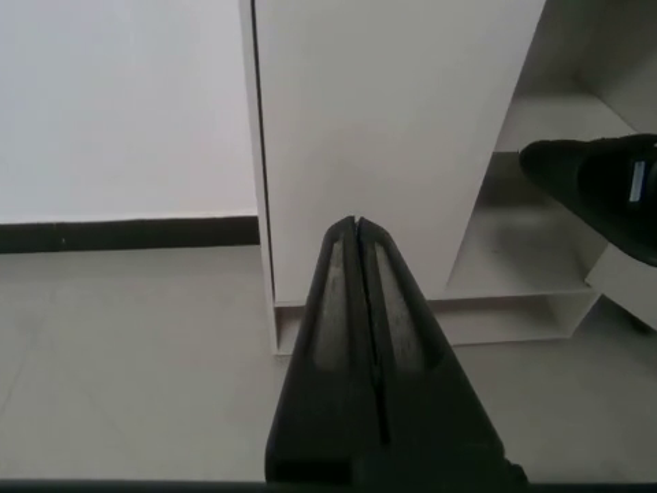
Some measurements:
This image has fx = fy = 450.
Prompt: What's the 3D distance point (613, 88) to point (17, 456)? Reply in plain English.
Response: About 33.0 inches apart.

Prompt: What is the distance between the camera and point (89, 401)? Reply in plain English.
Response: About 21.8 inches from the camera.

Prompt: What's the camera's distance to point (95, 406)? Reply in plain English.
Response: The depth is 21.7 inches.

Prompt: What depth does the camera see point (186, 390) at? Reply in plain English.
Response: Roughly 22.5 inches from the viewpoint.

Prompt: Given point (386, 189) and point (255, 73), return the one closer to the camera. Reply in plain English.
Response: The nearer one is point (255, 73).

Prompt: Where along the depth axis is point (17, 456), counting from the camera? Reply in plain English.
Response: Estimated at 20.1 inches.

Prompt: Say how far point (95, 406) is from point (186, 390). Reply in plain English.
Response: Approximately 4.5 inches.

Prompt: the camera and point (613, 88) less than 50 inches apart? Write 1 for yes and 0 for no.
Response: 1

